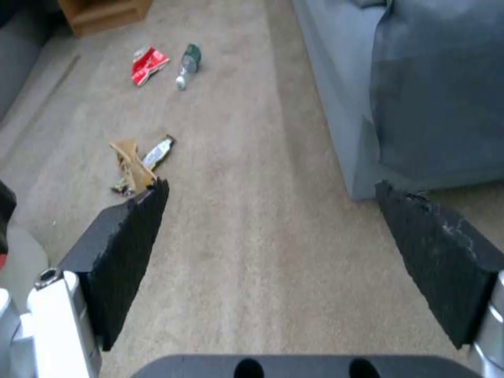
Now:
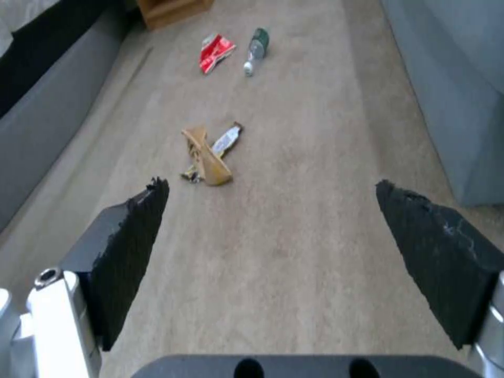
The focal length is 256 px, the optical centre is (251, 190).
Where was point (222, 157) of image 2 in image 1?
[153, 169]
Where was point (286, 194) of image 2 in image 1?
[214, 201]
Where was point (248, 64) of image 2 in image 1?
[180, 78]
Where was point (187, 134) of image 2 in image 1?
[116, 148]
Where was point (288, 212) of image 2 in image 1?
[215, 217]
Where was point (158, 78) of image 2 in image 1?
[86, 89]
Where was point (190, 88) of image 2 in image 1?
[122, 100]
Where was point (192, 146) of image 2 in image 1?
[122, 159]
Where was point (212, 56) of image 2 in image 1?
[145, 69]
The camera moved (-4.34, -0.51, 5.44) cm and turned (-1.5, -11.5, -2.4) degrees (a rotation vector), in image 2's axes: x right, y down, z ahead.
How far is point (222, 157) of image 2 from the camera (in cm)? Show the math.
Match in image 1: (153, 169)
Lens distortion: small, but non-square pixels can throw off triangulation
Depth ≈ 70.9 cm
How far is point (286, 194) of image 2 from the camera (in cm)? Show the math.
Match in image 1: (214, 201)
Lens distortion: small
With the camera's turn undone = (214, 201) rotated by (1.5, 11.5, 2.4) degrees = (265, 194)
Disparity in x = 265 - 286 = -21 px
Pixels from centre = 265 - 251 = 14 px
Depth = (focal length · move right - pixels from centre · move ahead) / disparity = (256 · (-4.34) - 14 · 5.44) / (-21) = (-1111.04 - 76.16) / (-21) = -1187.2 / (-21) = 56.5 cm
